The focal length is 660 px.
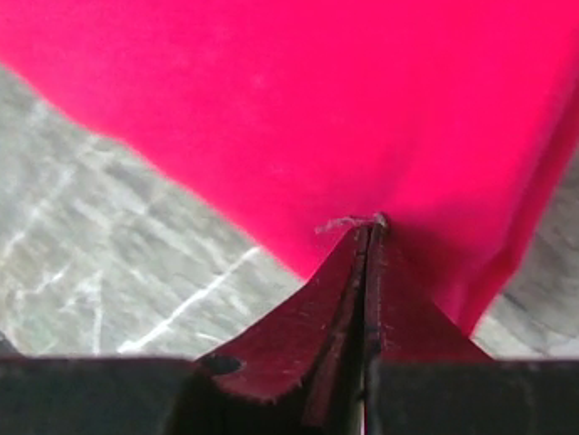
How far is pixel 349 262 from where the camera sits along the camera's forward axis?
0.121m

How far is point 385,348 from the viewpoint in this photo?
0.082 meters

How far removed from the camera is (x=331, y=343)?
8.6cm

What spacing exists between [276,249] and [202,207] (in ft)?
0.184

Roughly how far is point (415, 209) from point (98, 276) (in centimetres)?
21.0

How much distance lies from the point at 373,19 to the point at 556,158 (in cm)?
5.1

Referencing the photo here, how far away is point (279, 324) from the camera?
0.306 feet

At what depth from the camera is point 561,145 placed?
133mm

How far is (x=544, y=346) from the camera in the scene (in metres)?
0.172

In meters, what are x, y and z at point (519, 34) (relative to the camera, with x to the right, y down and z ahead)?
(0.046, -0.037, 0.125)

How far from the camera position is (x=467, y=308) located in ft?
0.528

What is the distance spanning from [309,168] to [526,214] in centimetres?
6.0

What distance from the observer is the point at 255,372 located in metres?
0.075

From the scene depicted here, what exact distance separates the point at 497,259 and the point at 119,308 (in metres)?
0.220

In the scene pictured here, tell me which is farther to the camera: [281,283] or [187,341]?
[187,341]

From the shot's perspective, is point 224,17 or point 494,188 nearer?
point 494,188

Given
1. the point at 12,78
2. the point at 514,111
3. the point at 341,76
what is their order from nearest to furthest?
the point at 514,111, the point at 341,76, the point at 12,78

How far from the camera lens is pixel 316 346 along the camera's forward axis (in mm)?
84

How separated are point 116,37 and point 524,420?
7.55 inches

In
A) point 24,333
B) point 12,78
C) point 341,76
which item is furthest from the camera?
point 24,333

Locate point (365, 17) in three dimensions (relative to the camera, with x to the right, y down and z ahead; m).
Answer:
(0.017, -0.045, 0.147)

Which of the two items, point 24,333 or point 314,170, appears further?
point 24,333

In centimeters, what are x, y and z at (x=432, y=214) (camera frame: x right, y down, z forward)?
(3.4, -0.1, 15.7)
